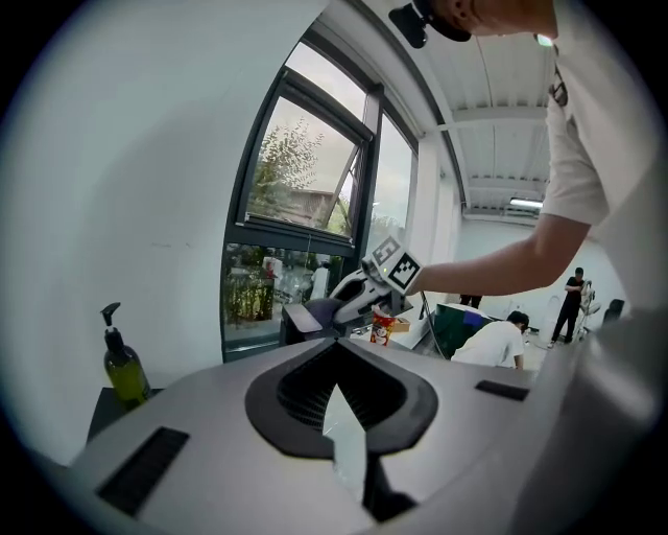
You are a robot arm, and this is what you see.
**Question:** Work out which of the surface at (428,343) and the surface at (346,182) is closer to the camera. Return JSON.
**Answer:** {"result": "surface at (346,182)"}

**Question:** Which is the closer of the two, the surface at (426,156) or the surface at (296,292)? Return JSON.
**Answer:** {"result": "surface at (296,292)"}

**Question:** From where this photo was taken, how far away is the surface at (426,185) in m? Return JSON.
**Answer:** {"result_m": 1.409}

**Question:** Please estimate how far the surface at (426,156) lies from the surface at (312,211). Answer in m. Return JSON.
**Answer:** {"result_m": 1.549}

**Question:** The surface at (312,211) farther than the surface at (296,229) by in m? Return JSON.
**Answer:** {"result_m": 0.135}

